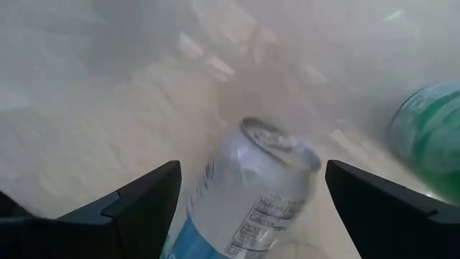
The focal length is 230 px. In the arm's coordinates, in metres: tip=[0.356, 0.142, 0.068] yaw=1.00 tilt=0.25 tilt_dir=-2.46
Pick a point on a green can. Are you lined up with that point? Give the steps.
Green can: at (425, 123)
Spot straight below the gripper: (269, 129)
Error right in the image ≈ 0.084 m
Error up in the image ≈ 0.018 m
Image right, in the arm's axes = (cos(yaw), sin(yaw)) = (cos(1.00), sin(1.00)) = (0.540, 0.841)
Image up, in the arm's axes = (-sin(yaw), cos(yaw)) = (-0.841, 0.540)
Move = error right × image right + error up × image up = 0.084 × (0.540, 0.841) + 0.018 × (-0.841, 0.540) = (0.030, 0.080) m
Target = tip + move = (0.356, 0.142) + (0.030, 0.080) = (0.386, 0.222) m
Length of the move = √(0.030² + 0.080²) = 0.085 m
Lined up (within 0.02 m)? 0.085 ≥ 0.02, so no
